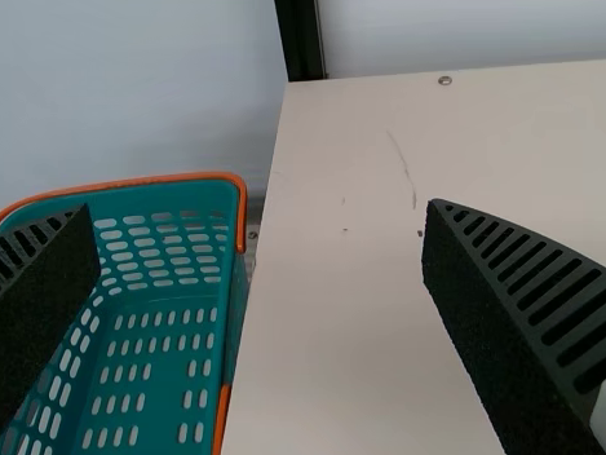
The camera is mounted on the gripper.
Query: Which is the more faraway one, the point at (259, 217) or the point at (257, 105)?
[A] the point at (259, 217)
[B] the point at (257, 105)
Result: A
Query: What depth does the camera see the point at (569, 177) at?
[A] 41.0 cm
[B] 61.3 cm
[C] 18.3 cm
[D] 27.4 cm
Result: A
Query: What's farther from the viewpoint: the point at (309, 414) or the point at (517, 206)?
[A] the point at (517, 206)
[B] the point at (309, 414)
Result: A
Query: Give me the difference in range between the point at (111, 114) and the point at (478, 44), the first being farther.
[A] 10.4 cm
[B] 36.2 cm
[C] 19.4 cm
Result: A
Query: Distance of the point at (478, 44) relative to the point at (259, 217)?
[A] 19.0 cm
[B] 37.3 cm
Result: B
